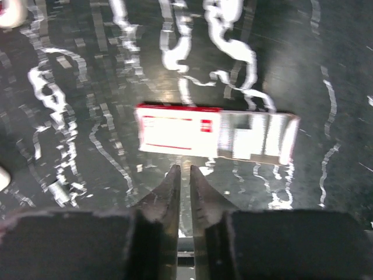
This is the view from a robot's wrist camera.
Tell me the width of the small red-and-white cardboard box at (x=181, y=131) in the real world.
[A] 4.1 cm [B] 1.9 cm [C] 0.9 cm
[A] 4.1 cm
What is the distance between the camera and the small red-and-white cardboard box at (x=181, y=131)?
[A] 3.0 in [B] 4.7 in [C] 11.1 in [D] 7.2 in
[D] 7.2 in
